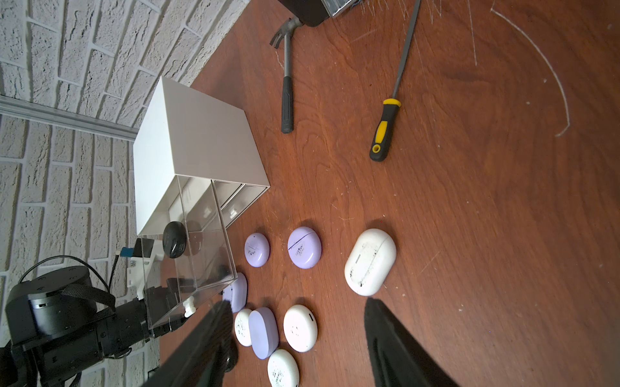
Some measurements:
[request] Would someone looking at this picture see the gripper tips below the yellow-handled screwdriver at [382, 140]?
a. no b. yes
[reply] b
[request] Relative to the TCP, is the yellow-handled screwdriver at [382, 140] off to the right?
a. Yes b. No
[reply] a
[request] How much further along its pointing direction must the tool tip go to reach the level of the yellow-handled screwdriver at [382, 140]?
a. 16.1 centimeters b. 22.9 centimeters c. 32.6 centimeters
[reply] a
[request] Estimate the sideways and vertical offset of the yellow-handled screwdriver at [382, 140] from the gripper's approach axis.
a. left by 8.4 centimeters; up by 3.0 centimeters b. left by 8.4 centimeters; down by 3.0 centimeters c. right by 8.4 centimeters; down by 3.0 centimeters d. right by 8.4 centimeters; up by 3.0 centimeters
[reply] d
